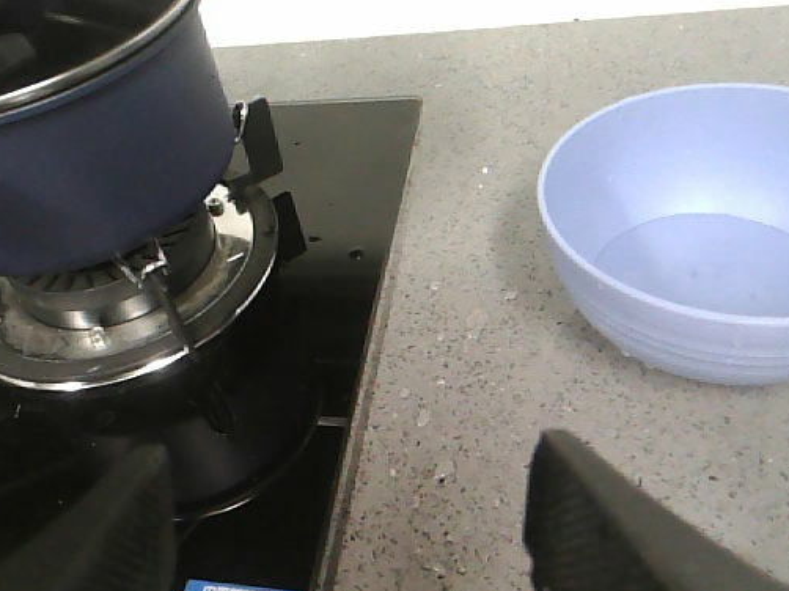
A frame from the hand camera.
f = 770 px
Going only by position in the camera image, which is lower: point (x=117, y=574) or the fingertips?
point (x=117, y=574)
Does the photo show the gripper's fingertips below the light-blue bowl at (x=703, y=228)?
yes
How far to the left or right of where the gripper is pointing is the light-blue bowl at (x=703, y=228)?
6.9 inches to the right
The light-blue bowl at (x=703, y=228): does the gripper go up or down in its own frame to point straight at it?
down
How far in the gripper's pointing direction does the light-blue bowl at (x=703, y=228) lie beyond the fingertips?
10.3 inches
